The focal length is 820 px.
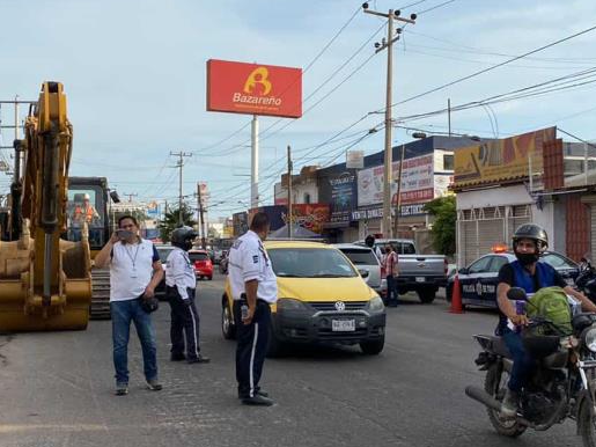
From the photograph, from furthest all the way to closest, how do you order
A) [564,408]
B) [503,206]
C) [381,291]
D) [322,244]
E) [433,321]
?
1. [503,206]
2. [381,291]
3. [433,321]
4. [322,244]
5. [564,408]

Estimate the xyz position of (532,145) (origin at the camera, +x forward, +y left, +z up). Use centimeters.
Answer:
(2762, -783, 260)

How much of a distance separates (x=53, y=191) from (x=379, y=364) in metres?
5.14

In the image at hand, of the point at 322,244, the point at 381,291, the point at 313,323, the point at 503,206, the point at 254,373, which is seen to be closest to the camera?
the point at 254,373

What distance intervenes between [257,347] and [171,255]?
13.4 ft

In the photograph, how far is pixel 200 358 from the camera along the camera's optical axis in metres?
10.6

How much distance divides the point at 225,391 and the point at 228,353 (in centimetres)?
292

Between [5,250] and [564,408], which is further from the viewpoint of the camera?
[5,250]

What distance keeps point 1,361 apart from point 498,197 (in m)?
21.3

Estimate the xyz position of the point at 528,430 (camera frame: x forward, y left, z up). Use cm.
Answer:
(674, -189, -170)

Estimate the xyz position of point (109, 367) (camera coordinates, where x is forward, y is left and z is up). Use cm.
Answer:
(1005, 234, -178)

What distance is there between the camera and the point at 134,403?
7.77 m

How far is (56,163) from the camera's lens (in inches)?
447

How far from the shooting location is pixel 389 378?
926 centimetres

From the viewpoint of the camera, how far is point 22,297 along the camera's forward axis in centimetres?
1317

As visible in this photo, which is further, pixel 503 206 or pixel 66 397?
pixel 503 206

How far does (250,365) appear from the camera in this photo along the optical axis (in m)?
7.66

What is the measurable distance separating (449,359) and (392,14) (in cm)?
2594

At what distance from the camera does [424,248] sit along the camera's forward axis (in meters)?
40.3

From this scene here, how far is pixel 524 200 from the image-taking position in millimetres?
27068

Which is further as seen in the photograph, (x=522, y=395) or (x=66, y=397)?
(x=66, y=397)

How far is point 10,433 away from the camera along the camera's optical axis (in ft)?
21.6

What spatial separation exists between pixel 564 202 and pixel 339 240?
1212 inches
